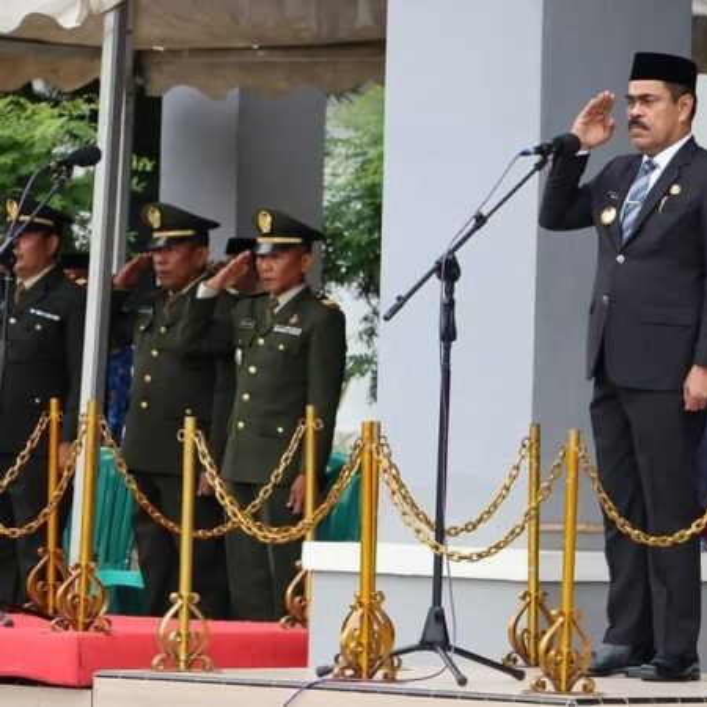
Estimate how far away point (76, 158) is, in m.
17.891
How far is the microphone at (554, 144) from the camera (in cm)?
1526.6
